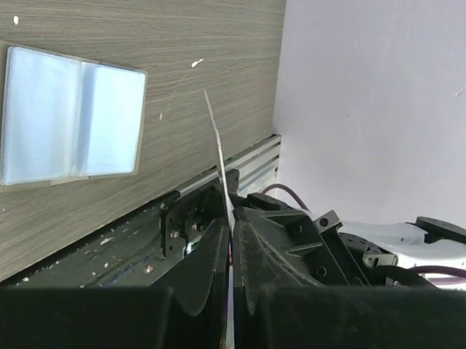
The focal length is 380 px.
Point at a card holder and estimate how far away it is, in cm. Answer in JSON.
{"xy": [53, 121], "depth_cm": 29.0}
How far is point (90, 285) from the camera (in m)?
0.387
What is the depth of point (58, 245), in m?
0.338
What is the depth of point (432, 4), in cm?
59.9
